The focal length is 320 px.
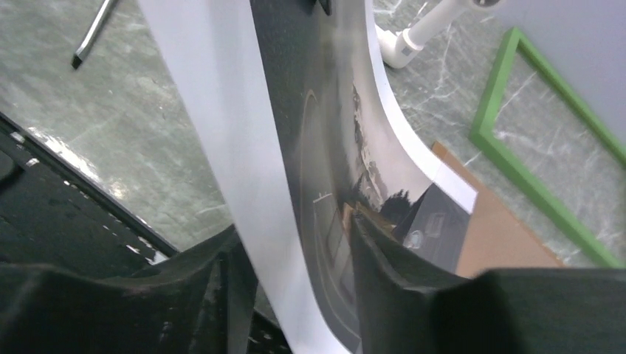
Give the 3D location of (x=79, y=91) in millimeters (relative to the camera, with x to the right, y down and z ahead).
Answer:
(-190, -67, 252)

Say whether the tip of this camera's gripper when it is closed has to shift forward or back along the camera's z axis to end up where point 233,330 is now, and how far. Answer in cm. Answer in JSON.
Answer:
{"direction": "back", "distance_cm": 5.2}

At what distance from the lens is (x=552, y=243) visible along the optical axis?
0.49 m

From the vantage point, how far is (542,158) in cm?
55.5

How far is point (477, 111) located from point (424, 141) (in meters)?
0.15

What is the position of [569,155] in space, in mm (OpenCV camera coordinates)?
(480, -39, 606)

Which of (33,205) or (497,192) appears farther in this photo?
(497,192)

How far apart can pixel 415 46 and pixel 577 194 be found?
1.429ft

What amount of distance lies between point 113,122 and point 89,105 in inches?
0.86

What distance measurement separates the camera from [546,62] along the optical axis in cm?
65.0

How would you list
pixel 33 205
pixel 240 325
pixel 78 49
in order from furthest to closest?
pixel 78 49 > pixel 33 205 > pixel 240 325

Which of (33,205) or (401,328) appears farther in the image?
(33,205)

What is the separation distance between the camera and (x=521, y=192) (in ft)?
1.61

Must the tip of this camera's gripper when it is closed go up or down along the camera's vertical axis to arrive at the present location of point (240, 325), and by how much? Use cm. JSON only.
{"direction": "down", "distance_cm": 3.1}

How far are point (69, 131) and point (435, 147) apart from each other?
39.3 cm

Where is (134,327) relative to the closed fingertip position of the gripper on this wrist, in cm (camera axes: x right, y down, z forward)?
(-2.4, 0.6, -9.7)

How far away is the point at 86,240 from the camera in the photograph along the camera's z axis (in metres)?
0.22

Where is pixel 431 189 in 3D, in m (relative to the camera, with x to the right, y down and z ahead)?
(0.139, 0.018, 0.396)

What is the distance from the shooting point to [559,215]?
1.607 feet

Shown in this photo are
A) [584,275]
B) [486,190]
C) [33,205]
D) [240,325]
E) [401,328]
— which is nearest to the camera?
[584,275]

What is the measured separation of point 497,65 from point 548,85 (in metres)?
0.19

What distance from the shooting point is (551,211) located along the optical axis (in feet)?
1.61

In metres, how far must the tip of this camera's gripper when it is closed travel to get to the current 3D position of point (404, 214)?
0.24

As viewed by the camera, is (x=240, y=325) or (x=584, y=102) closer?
(x=240, y=325)

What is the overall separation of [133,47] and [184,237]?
6.91 inches

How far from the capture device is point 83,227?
224 mm

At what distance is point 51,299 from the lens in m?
0.04
